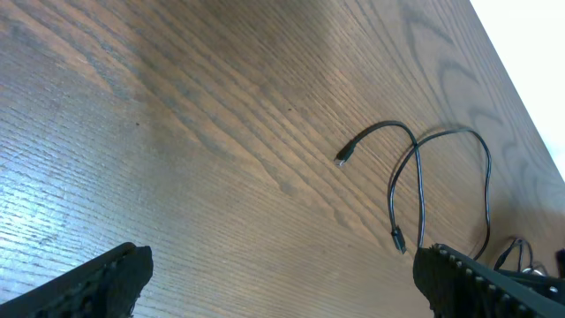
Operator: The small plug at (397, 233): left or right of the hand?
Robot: Right
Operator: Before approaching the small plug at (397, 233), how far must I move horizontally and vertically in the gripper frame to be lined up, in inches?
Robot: Right: 6.0 inches, down: 7.4 inches
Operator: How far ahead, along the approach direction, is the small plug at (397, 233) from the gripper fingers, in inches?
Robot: 9.1 inches
